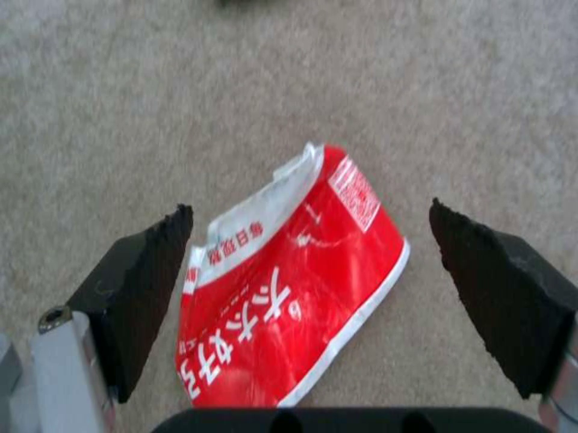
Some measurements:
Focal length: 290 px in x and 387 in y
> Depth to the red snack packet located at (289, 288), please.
17.9 cm
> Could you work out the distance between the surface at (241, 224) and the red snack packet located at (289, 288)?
4.5 cm
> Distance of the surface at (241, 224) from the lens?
16.0 cm
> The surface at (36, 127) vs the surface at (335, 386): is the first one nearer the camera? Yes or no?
no
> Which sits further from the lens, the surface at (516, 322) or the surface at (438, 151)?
the surface at (438, 151)
